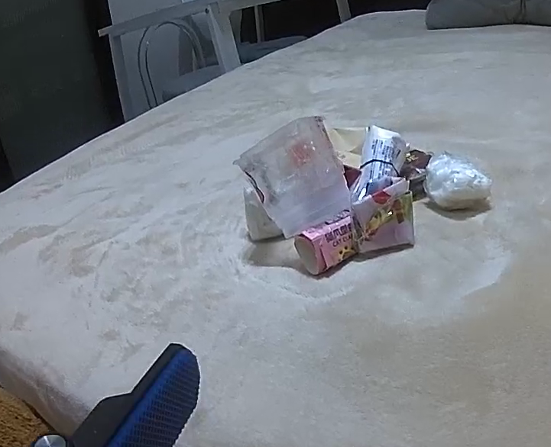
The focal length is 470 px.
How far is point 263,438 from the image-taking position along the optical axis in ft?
0.838

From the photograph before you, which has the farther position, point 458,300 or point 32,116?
point 32,116

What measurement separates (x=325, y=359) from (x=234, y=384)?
6.2cm

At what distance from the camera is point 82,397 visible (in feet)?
1.090

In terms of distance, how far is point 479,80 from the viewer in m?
0.696

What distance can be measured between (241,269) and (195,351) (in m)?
0.083

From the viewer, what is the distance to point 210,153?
0.634 m

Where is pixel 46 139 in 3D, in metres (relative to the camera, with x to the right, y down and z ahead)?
(-0.861, -0.298, 1.567)

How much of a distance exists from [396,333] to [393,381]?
1.30 inches

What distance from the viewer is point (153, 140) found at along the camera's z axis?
0.766 meters

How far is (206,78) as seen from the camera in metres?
1.740

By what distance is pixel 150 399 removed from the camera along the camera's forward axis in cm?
9.5

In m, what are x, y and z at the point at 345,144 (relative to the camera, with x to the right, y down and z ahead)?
(0.069, -0.080, 0.468)

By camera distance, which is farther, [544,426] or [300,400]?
[300,400]

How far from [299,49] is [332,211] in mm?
1176

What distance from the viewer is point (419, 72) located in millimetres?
808

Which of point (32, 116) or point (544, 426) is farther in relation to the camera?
point (32, 116)
